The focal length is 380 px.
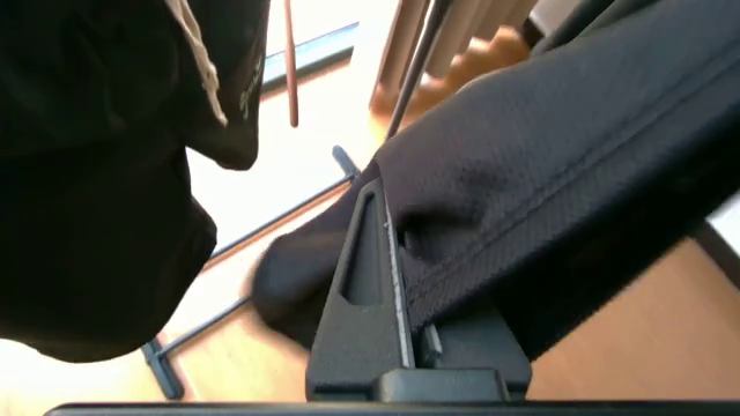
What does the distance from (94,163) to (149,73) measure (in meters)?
0.080

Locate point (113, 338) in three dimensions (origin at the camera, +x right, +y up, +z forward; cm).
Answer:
(-26.9, -13.6, 39.4)

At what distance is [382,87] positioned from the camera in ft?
4.460

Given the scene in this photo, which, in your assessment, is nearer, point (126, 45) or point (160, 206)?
point (126, 45)

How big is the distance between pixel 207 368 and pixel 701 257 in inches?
67.53

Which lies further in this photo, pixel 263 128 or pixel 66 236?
pixel 263 128

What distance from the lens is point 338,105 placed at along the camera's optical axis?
137.0 centimetres

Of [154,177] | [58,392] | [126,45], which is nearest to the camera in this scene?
[126,45]

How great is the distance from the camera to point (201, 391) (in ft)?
3.391

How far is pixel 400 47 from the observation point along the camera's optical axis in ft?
3.755

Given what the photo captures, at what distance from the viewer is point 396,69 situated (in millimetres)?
1243

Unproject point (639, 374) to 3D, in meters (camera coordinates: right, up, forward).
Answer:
(0.866, -0.527, 1.188)

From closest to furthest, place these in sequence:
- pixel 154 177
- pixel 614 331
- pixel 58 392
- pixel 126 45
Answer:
pixel 126 45 < pixel 154 177 < pixel 58 392 < pixel 614 331

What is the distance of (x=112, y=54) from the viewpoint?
0.750 feet

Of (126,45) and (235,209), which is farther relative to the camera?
(235,209)

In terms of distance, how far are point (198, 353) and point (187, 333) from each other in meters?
0.063

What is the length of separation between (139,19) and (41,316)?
0.254 m

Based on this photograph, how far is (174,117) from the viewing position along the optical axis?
35.1cm

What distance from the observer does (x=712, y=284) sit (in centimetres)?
133.1

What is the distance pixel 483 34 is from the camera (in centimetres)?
145.0

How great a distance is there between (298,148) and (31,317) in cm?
103.6

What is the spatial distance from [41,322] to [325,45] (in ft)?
4.187

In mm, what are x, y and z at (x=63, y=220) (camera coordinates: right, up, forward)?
(-218, -7, 266)
